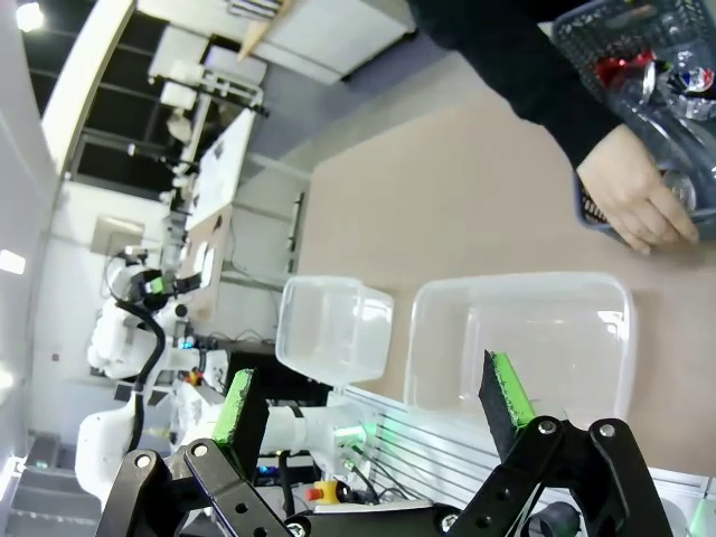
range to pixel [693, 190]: 36 cm
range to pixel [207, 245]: 201 cm
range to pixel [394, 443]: 92 cm
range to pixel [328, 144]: 313 cm
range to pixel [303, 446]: 94 cm
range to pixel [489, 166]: 65 cm
